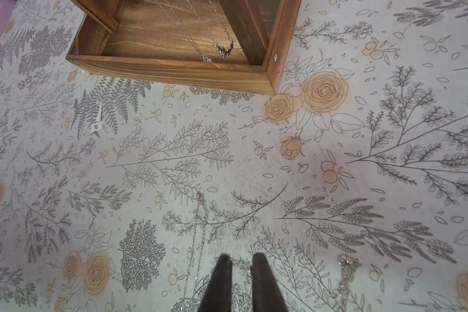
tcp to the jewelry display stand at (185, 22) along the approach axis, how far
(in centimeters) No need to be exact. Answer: approximately 24 cm
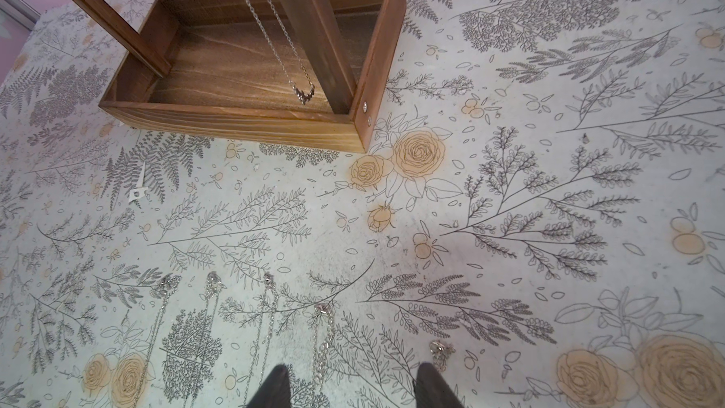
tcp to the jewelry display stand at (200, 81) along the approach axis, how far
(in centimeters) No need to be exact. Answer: approximately 27 cm
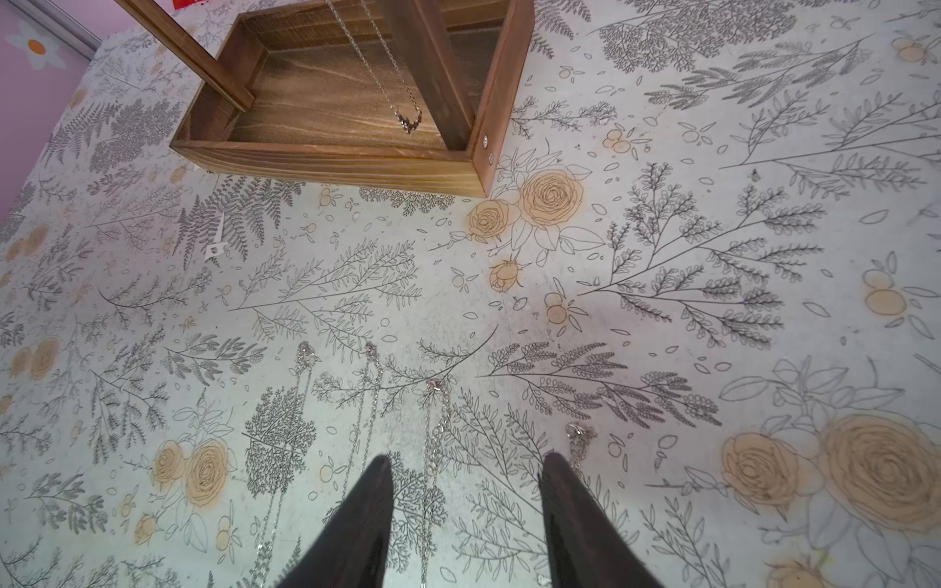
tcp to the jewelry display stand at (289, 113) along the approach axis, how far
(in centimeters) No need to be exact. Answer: approximately 27 cm
